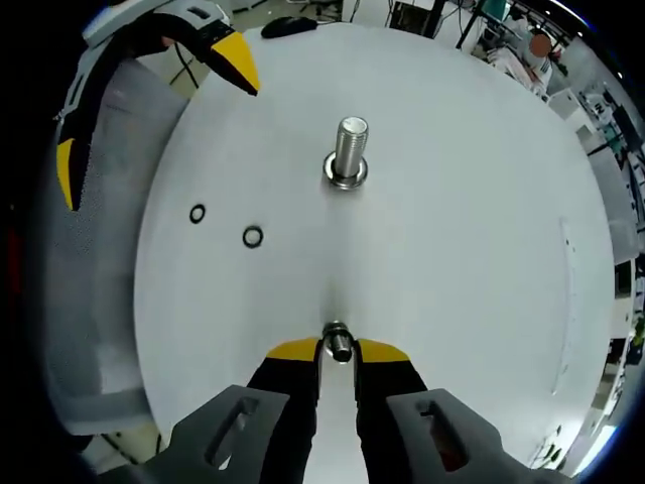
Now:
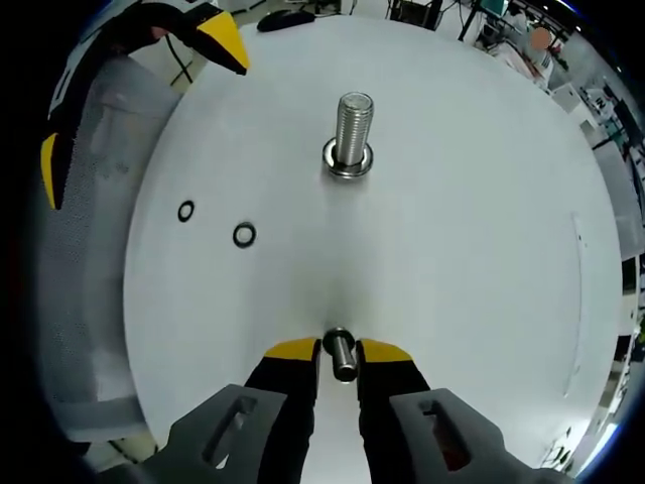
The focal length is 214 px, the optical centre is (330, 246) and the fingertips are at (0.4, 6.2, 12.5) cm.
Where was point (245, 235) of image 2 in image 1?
[253, 237]
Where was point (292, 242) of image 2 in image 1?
[295, 244]
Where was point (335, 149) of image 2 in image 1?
[334, 163]
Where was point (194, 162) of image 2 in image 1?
[203, 168]
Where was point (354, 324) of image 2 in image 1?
[352, 324]
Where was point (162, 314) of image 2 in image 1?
[172, 309]
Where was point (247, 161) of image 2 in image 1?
[254, 170]
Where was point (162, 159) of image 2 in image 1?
[172, 164]
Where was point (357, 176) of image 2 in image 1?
[353, 188]
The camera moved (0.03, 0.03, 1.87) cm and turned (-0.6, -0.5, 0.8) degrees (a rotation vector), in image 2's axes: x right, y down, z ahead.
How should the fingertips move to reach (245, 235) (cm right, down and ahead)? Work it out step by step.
Same point in image 1: (253, 237)
Lens distortion: small
Without the rotation = (253, 237) rotated by (0.6, 0.5, -0.8) degrees = (255, 236)
Disparity in x = 255 - 245 = 10 px
Pixels from centre = 255 - 330 = -75 px
Depth = (focal length × move right - pixels from centre × move ahead) / disparity = (214 × 0.03 - (-75) × 1.87) / 10 = (6.42 - (-140.25)) / 10 = 146.67 / 10 = 14.7 cm
Right of the camera ≈ -6.1 cm
Down from the camera ≈ -0.8 cm
From the fingertips = (right, down, depth) - fingertips = (-6.1, -0.8, 14.7) - (0.4, 6.2, 12.5) = (-6.5, -7.0, 2.2) cm
Would closing now pinch that exact spot? no
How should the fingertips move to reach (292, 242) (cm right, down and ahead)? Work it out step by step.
Same point in image 1: (295, 244)
Lens distortion: small
Without the rotation = (295, 244) rotated by (0.6, 0.5, -0.8) degrees = (297, 242)
Disparity in x = 297 - 292 = 5 px, too small to triangulate
Depth by eye ≈ 14.3 cm
Right of the camera = (x - centre x) × depth / focal length = (292 - 330) × 14.3 / 214 = -2.5 cm
Down from the camera = (y - centre y) × depth / focal length = (242 - 246) × 14.3 / 214 = -0.3 cm
From the fingertips = (right, down, depth) - fingertips = (-2.5, -0.3, 14.3) - (0.4, 6.2, 12.5) = (-2.9, -6.5, 1.8) cm
Would closing now pinch that exact spot? no
